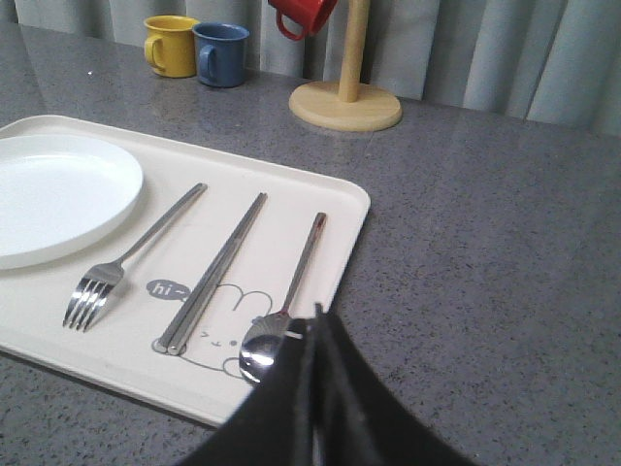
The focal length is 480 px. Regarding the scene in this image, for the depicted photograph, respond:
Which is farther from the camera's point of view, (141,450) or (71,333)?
(71,333)

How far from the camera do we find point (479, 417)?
0.897 feet

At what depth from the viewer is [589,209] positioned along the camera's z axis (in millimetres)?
471

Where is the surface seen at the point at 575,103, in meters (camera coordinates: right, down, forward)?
(0.348, -0.154, 0.626)

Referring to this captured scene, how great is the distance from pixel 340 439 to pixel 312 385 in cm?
2.1

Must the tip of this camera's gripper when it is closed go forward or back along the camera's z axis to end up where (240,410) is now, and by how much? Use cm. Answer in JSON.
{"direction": "back", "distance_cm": 4.1}

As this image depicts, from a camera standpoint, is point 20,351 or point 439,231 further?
point 439,231

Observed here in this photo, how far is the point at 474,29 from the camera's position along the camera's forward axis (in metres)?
0.631

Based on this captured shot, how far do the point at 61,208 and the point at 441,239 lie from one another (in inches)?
12.57

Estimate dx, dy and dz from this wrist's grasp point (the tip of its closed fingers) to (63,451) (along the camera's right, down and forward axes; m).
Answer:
(-0.125, 0.083, 0.123)

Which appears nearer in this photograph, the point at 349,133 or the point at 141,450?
the point at 141,450

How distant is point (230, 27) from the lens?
668mm

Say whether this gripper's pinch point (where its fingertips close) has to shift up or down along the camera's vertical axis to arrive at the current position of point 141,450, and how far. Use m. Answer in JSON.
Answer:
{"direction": "down", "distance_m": 0.084}

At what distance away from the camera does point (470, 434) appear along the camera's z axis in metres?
0.264

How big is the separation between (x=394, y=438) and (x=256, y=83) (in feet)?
2.151

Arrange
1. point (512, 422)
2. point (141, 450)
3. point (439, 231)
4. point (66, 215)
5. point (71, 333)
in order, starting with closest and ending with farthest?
1. point (141, 450)
2. point (512, 422)
3. point (71, 333)
4. point (66, 215)
5. point (439, 231)

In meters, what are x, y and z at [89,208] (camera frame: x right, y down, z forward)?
(-0.181, -0.011, 0.399)

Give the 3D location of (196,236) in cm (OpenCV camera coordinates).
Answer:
(-8.9, 1.2, 38.4)

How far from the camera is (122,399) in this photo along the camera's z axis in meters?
0.266

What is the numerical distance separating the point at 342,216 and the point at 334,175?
0.255ft

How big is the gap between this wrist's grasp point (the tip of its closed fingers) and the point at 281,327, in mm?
190

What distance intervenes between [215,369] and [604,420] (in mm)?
228

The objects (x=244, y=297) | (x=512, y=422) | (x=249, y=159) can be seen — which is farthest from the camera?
(x=249, y=159)

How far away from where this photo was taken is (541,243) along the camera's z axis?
0.417m

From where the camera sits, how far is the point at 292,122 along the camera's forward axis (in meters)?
0.582

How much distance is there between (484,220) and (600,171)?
0.665 feet

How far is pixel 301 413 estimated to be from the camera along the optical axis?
0.241ft
